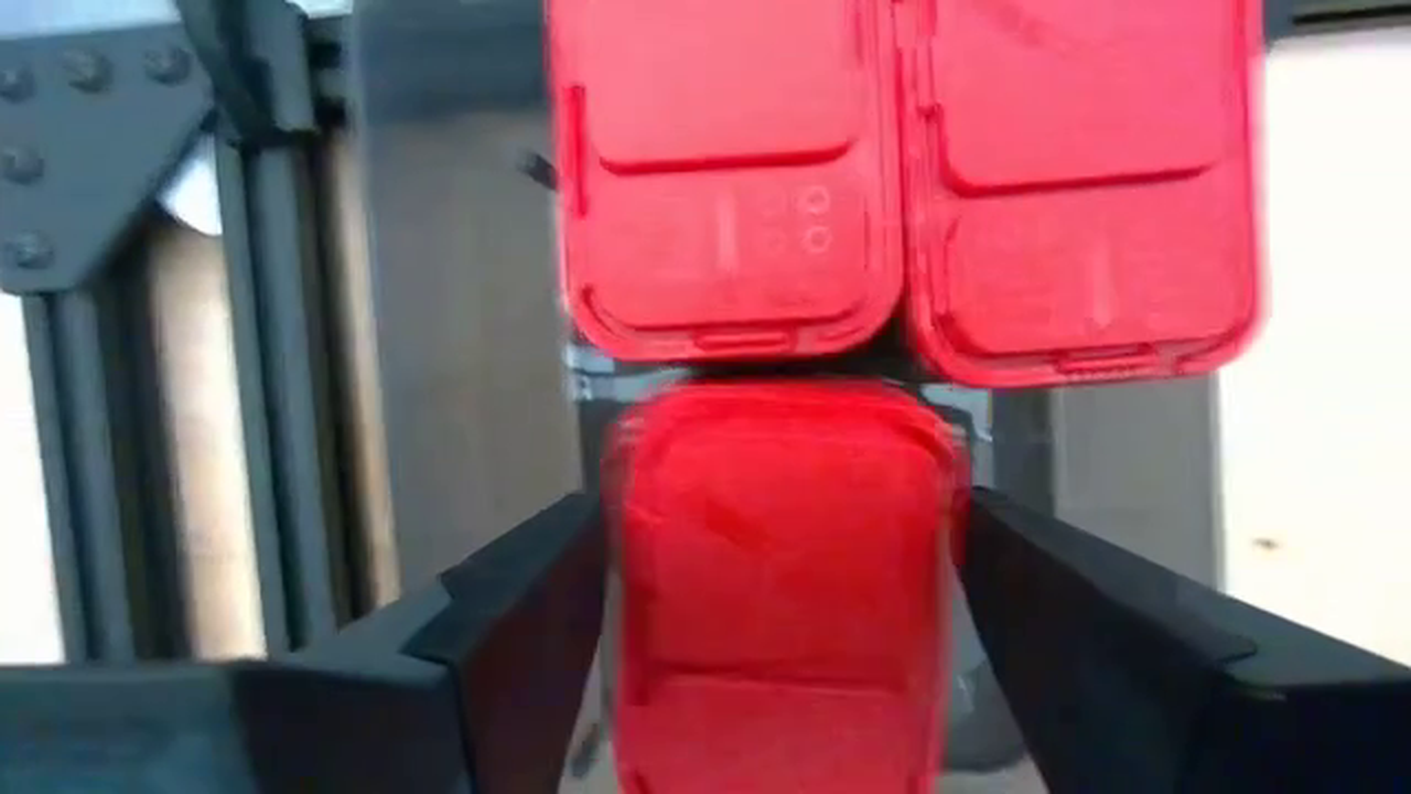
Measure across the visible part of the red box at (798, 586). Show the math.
Physical span ≈ 4.4 cm
Endpoints: (622, 586), (949, 586)
Span in the image = 949 - 622 = 327 px
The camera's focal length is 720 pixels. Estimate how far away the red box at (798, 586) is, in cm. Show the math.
Distance = focal length × physical span / span in the image = 720 × 4.4 / 327 = 9.7 cm
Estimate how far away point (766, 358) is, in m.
0.098
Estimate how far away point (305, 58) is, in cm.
16.7
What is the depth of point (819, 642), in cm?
9.7
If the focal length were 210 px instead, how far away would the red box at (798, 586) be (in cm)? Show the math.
Distance = focal length × physical span / span in the image = 210 × 4.4 / 327 = 2.8 cm
